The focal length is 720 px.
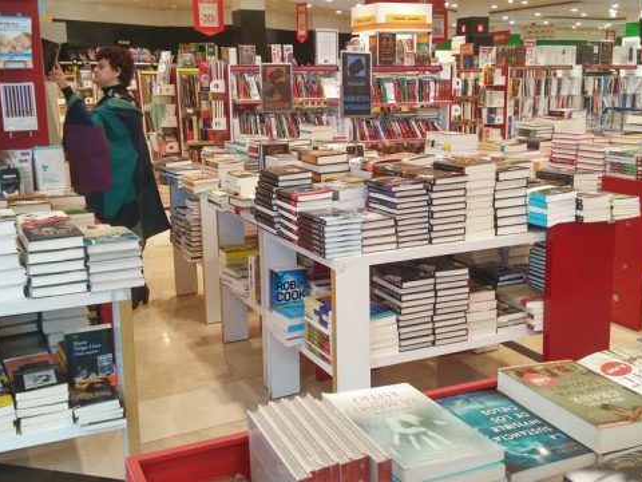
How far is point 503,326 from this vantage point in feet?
10.9

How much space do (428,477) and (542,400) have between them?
376mm

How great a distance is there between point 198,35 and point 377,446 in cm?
2334

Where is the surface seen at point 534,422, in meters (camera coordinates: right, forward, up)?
(0.41, 1.37, -0.35)

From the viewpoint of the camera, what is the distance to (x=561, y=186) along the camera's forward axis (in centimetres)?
335

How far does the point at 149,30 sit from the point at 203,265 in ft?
63.0

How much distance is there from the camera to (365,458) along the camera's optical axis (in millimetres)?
1100

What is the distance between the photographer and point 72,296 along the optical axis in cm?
240

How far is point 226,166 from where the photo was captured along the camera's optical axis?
4675 millimetres

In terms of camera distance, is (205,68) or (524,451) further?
(205,68)

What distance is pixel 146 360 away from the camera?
4.23 meters

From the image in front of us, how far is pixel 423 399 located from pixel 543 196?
6.63ft

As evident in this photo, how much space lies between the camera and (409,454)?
1.16 m

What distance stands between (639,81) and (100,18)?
49.3 ft

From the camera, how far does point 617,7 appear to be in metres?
22.7

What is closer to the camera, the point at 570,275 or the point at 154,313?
the point at 570,275

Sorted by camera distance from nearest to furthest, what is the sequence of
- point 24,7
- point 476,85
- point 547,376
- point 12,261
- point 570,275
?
point 547,376 → point 12,261 → point 570,275 → point 24,7 → point 476,85

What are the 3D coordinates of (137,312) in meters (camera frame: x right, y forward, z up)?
(-1.31, 5.16, -0.51)

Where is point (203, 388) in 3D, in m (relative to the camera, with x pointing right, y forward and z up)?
(-0.61, 3.80, -0.78)

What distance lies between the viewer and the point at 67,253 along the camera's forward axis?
2361 mm

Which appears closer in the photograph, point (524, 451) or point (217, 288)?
point (524, 451)

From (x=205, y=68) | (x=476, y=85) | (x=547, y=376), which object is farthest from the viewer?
(x=476, y=85)

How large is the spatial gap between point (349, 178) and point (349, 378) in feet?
3.50
